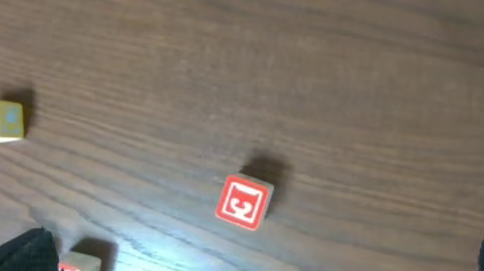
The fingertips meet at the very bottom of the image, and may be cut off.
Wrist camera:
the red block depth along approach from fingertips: 170 mm.
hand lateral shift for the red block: Left: 12 mm.
